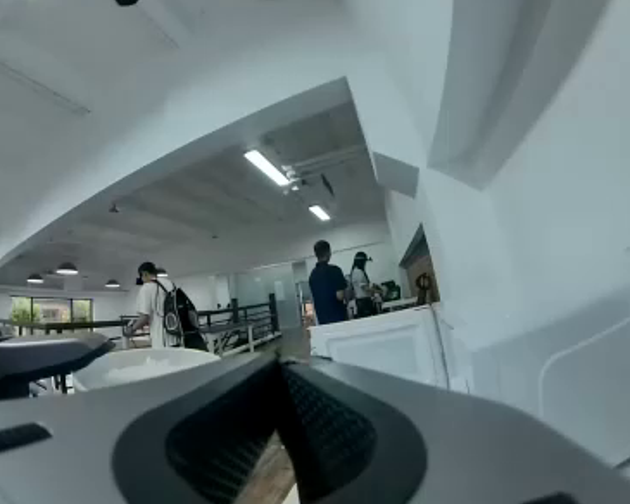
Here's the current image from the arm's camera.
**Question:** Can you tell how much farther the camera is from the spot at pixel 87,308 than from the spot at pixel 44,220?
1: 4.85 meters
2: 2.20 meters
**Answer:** 2

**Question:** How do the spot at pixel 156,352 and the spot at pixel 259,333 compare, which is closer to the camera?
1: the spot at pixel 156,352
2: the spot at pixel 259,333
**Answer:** 1

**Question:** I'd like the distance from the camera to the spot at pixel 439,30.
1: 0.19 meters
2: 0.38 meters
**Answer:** 2

